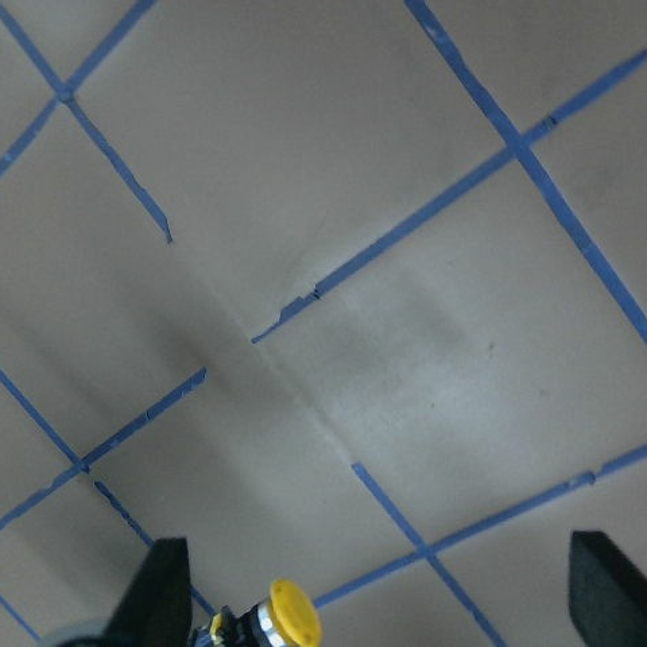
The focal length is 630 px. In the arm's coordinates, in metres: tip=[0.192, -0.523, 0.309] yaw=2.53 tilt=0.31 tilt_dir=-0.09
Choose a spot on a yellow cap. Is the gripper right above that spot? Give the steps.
Yellow cap: at (294, 613)
Spot straight below the gripper: (463, 290)
Offset right in the image: about -0.091 m
Offset up in the image: about -0.189 m
Image right, in the arm's axes = (cos(yaw), sin(yaw)) = (cos(2.53), sin(2.53)) = (-0.819, 0.574)
Image up, in the arm's axes = (-sin(yaw), cos(yaw)) = (-0.574, -0.819)
Move = offset right * image right + offset up * image up = -0.091 * (-0.819, 0.574) + (-0.189) * (-0.574, -0.819) = (0.183, 0.103) m
New position = tip + move = (0.192, -0.523) + (0.183, 0.103) = (0.375, -0.420) m
Length of the move = sqrt(0.183^2 + 0.103^2) = 0.210 m
Lined up (within 0.02 m)? 0.210 >= 0.02, so no
